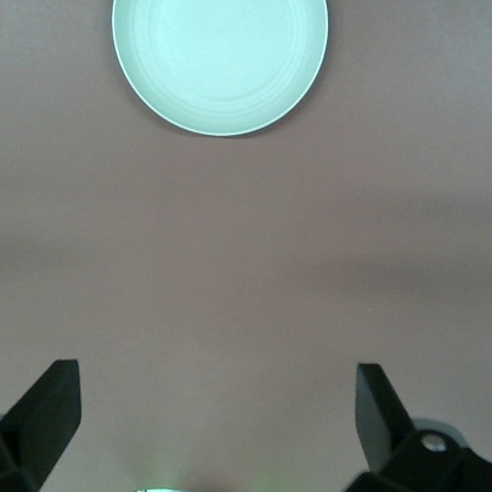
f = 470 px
Q: how much do we shift the wrist sideways to center the fingers on the green plate seen at (220, 21)
[inches] Just the number. Positive means right.
A: -0.8
Q: What is the forward (approach-axis) distance from the jaw tips to the green plate seen at (220, 21), in inches? Just the number.
A: 14.6
Q: In the end effector frame, what up/down move lines me up with the green plate seen at (220, 21), in inches? Just the number. Positive means down.
A: -8.4
